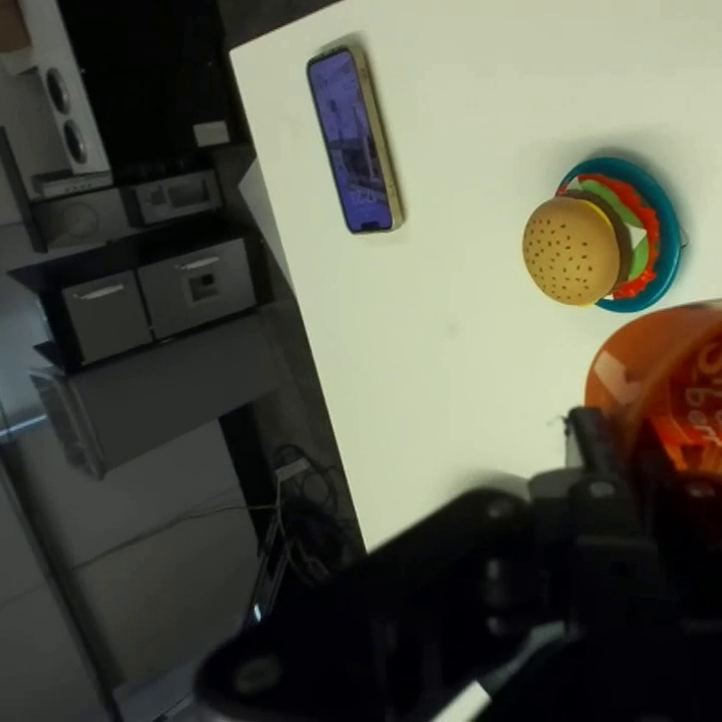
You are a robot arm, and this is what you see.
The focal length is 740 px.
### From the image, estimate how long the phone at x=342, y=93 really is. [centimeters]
14.6

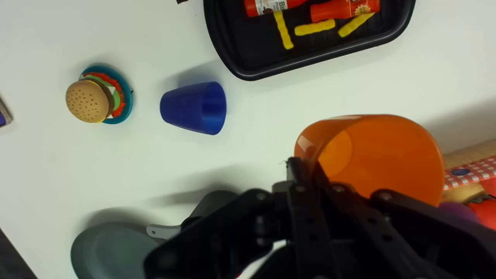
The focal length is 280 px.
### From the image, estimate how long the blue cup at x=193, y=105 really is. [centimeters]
9.8

